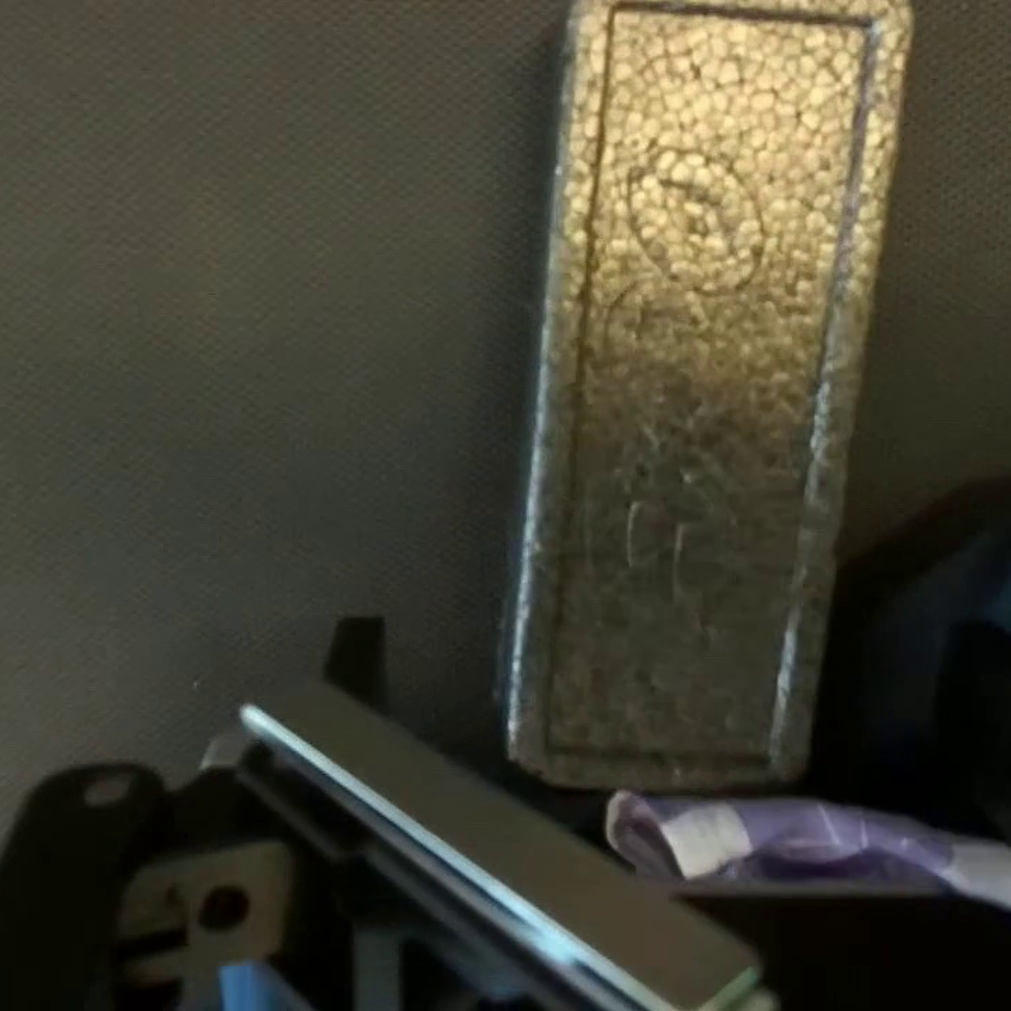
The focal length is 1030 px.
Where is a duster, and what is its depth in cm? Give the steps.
Location: (690, 420)
Opposite edges: (538, 374), (854, 405)
Size in the image = sqrt((854 - 538)**2 + (405 - 374)**2) = 318 px
True size ~ 4.7 cm
Distance = focal length * true size / size in the image = 1030 * 4.7 / 318 = 15.2 cm
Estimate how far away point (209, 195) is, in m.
0.170
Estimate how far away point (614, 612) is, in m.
0.160
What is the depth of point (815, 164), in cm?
14.6
